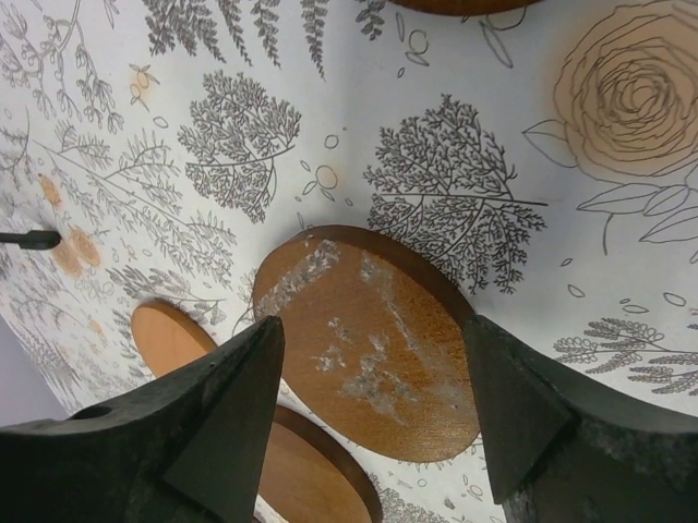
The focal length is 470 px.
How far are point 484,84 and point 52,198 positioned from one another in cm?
29.0

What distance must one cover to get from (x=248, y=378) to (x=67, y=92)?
0.670 feet

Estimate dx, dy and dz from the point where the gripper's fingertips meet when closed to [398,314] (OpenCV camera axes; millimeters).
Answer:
(10, -1, 16)

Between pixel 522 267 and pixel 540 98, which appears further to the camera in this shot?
pixel 522 267

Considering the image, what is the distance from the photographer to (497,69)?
118 millimetres

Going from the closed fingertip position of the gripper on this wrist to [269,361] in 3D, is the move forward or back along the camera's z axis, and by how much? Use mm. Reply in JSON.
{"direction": "back", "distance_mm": 20}

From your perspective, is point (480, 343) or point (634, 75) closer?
point (634, 75)

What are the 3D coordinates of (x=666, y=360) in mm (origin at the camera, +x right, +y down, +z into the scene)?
(90, 28, 127)

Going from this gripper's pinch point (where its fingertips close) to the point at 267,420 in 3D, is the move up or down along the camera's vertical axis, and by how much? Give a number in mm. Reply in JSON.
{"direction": "down", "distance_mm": 23}

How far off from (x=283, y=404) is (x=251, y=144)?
150mm

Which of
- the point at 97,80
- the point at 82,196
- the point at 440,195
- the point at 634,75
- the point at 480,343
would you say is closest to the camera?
the point at 634,75

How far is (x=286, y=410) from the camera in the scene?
0.26 meters

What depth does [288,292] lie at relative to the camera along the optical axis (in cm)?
19.5

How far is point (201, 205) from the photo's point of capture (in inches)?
8.63

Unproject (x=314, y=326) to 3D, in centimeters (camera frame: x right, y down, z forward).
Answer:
(-1.4, 2.7, 19.5)

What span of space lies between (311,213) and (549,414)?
4.91 inches

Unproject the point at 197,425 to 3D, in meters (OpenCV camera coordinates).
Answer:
(-0.025, 0.028, 0.080)

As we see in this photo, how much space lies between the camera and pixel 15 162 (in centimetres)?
31.2

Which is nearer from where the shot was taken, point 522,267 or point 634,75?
point 634,75

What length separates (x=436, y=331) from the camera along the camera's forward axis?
0.523 ft

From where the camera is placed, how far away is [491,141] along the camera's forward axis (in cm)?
12.8

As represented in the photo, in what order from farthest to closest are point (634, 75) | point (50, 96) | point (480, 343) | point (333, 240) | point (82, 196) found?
1. point (82, 196)
2. point (50, 96)
3. point (333, 240)
4. point (480, 343)
5. point (634, 75)

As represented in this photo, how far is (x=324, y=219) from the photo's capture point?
178 millimetres

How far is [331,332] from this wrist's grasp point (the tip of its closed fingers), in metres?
0.04

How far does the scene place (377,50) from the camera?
5.30 inches

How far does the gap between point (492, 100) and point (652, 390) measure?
3.84 inches

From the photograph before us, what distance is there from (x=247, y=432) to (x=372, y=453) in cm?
14.8
